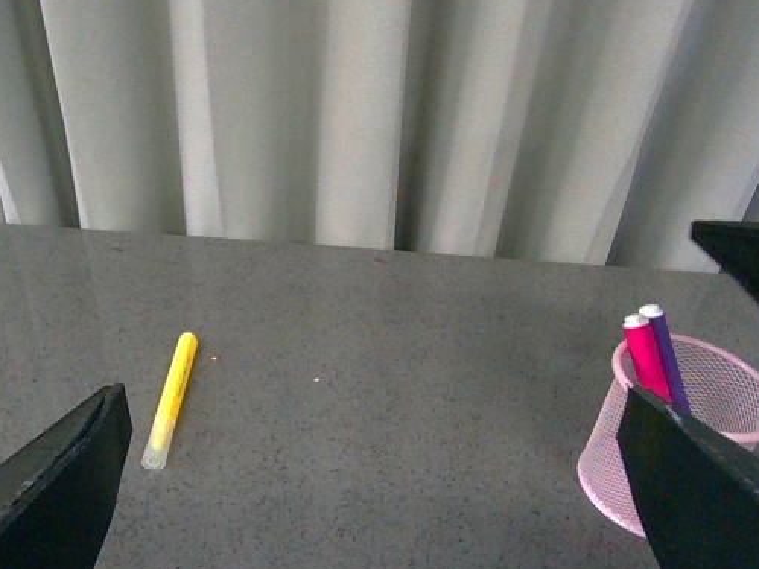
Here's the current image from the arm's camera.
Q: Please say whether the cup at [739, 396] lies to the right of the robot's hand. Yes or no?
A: yes
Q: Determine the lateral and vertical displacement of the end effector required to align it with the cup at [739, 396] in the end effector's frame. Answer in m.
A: right by 0.246 and down by 0.169
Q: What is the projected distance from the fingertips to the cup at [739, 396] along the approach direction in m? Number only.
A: 0.199
